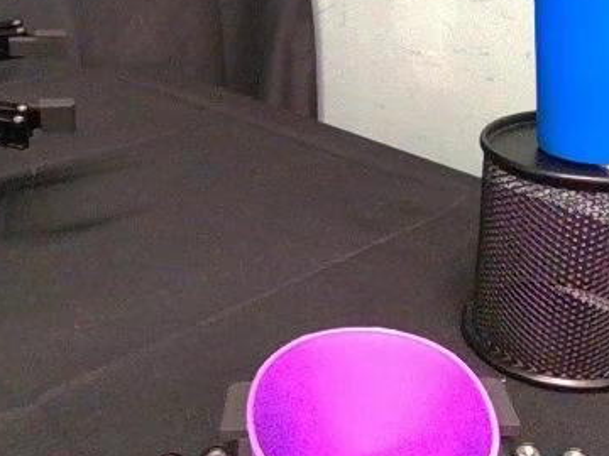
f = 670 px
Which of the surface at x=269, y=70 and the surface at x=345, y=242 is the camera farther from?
The surface at x=269, y=70

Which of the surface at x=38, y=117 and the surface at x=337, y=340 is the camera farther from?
The surface at x=38, y=117

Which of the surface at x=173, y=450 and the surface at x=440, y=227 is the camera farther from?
The surface at x=440, y=227

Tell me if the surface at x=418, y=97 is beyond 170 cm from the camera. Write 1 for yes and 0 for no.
0

